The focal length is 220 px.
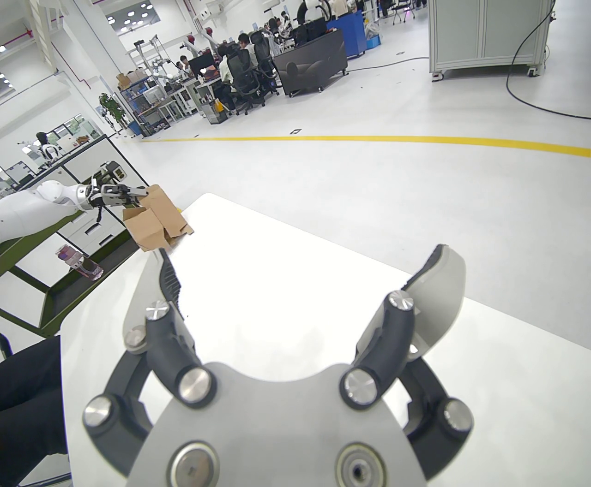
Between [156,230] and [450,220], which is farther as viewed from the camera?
[450,220]

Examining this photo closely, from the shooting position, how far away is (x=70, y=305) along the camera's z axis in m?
0.77

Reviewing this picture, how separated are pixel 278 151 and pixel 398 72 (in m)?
2.05

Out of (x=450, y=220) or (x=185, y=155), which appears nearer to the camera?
(x=450, y=220)

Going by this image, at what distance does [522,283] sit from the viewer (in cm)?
76.6

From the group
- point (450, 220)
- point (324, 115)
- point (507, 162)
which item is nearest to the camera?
point (450, 220)

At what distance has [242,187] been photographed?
203.0 centimetres

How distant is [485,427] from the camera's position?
19.1 centimetres

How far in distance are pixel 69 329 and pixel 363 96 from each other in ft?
10.27

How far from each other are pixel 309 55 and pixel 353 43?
1407mm

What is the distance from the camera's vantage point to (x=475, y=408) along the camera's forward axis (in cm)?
20.5

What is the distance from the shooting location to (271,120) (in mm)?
2965

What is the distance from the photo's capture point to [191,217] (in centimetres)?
68.8

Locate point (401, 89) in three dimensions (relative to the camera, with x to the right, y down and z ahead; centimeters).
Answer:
(126.0, -158.9, 239.8)

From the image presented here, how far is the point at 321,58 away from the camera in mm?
2823

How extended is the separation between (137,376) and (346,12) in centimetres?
489.8

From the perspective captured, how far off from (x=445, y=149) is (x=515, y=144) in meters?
0.41

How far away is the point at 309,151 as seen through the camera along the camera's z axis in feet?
6.80

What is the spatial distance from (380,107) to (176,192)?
2.33 meters

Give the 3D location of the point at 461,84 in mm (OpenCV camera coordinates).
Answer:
(1720, -1455, 2049)

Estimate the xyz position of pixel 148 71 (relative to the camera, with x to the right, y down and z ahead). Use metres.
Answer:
(-2.281, -2.539, 3.348)

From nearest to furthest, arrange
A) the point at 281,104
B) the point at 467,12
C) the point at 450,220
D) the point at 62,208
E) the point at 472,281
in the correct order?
the point at 62,208, the point at 472,281, the point at 450,220, the point at 467,12, the point at 281,104
